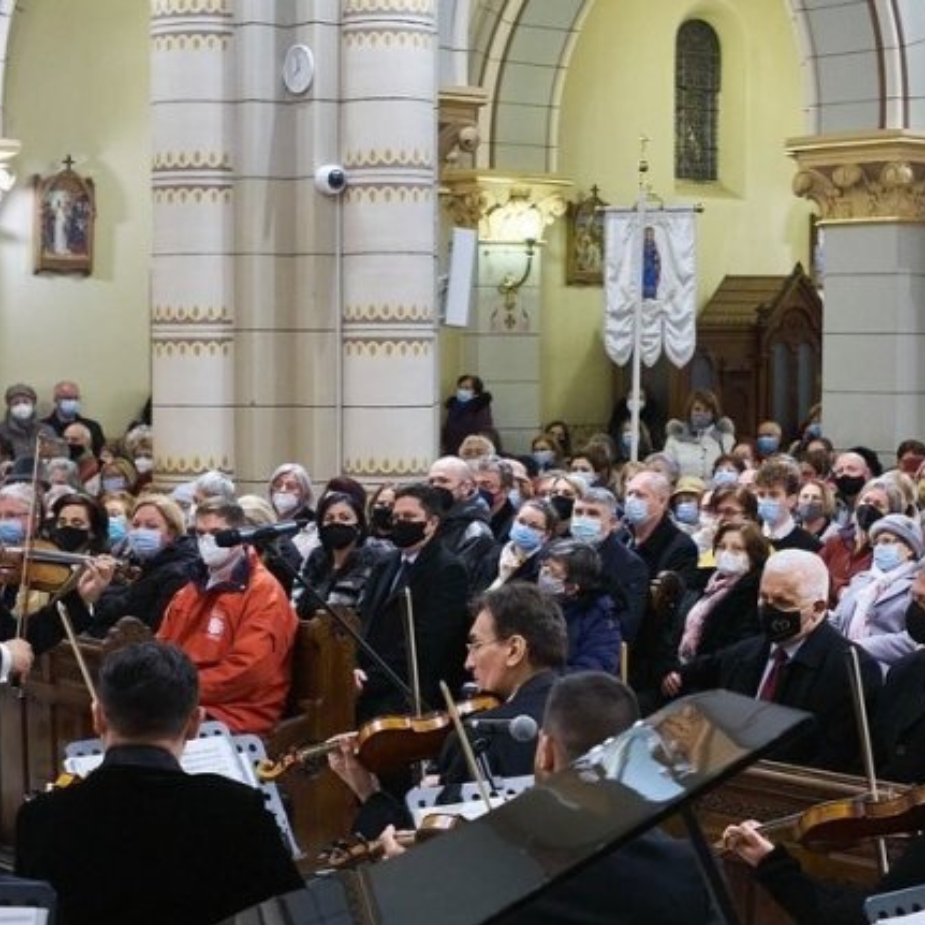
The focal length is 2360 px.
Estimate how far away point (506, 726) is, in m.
5.906
